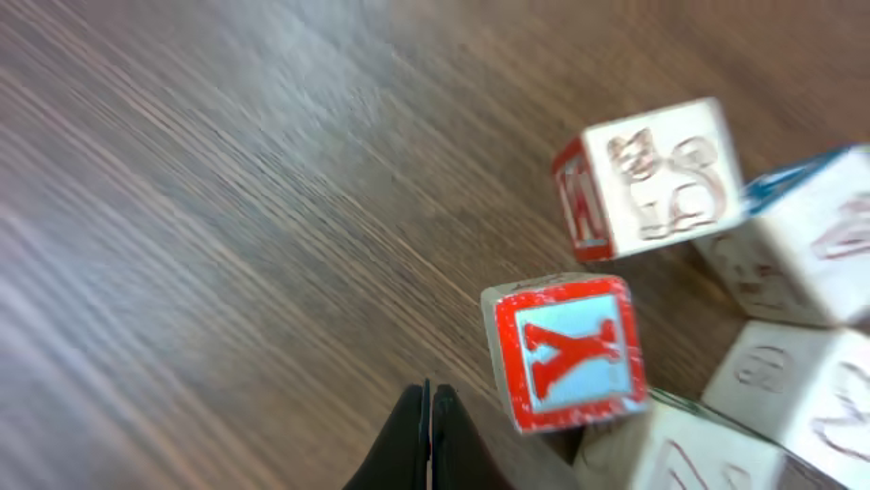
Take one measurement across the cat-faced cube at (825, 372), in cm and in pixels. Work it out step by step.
Actual size: about 2.9 cm
Edge pixels: (783, 445), (849, 331)
Size in the image = sqrt((849 - 783)^2 + (445 - 331)^2) = 132 px
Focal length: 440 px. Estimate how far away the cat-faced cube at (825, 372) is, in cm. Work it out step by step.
Depth = focal length * actual size / size in the image = 440 * 2.9 / 132 = 9.7 cm
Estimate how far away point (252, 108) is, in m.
0.130
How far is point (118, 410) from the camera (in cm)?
12.8
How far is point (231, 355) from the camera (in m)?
0.128
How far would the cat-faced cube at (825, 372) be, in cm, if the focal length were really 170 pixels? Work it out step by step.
Depth = focal length * actual size / size in the image = 170 * 2.9 / 132 = 3.7 cm
